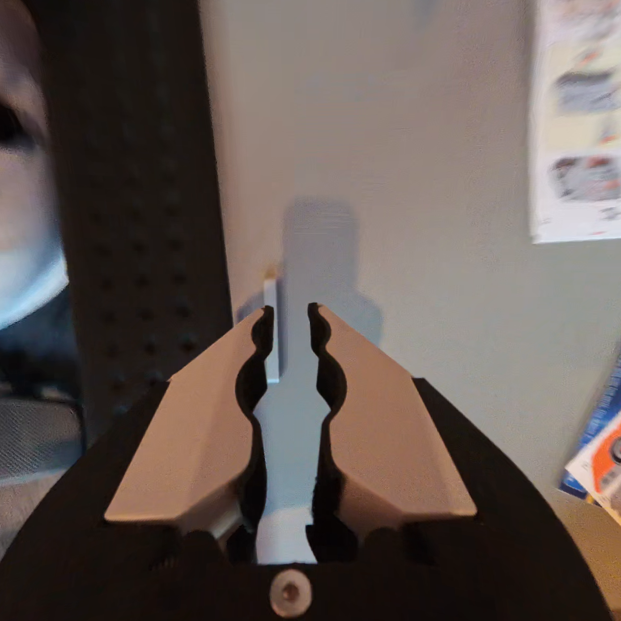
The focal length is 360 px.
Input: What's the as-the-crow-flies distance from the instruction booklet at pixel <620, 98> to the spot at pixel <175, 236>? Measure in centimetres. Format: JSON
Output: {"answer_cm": 30.8}
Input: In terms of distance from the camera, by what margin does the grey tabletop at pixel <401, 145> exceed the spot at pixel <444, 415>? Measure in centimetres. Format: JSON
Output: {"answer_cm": 17.3}
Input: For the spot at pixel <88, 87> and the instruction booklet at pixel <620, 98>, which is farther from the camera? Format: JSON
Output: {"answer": "instruction booklet at pixel <620, 98>"}
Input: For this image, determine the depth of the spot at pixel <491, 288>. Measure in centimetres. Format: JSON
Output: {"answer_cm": 25.6}
